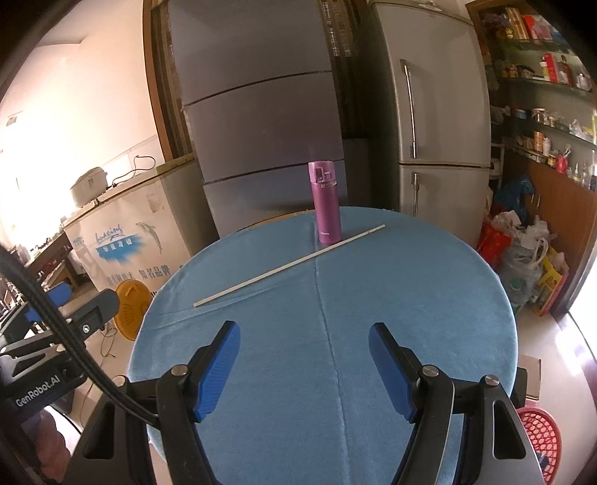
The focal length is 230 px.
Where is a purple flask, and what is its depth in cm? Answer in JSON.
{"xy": [322, 172], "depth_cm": 50.2}
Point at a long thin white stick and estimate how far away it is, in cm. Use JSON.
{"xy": [258, 278], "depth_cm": 53.9}
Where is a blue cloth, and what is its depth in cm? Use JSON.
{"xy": [303, 411], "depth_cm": 27.4}
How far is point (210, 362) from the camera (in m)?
0.09
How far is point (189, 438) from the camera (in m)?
0.05
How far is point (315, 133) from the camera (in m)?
0.73
